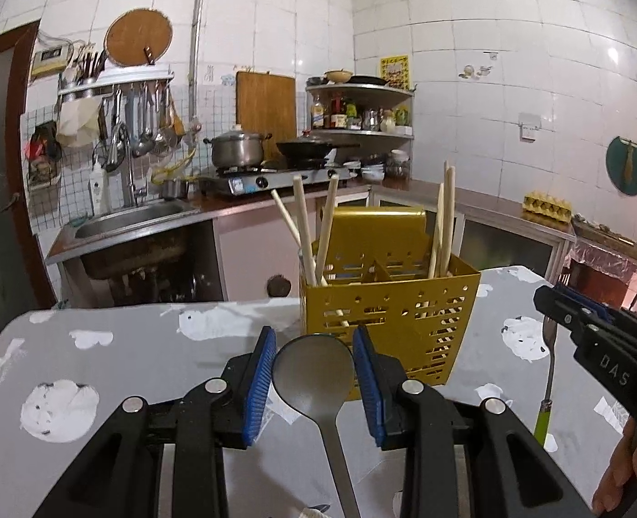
need distance the yellow utensil caddy at (388,321) to the metal spoon at (313,378)
Use centimeters. Leave out the unit. -> 11.3
Check whether the distance from the camera to the yellow utensil caddy at (388,321) exceeds 40 cm. Write 1 for yes and 0 for no. -> 0
So how far away from us is the spot at (316,431) in this picture, in centimeters? Leave out the unit. -> 21.1
Judging from the image, how far is the spot at (140,109) from the grey patterned tablecloth at (131,349), in centimeters? Leave out the unit. -> 126.7
Can you tell if the metal spoon at (313,378) is more than 5 cm away from the camera? Write 1 for yes and 0 for no. -> 1
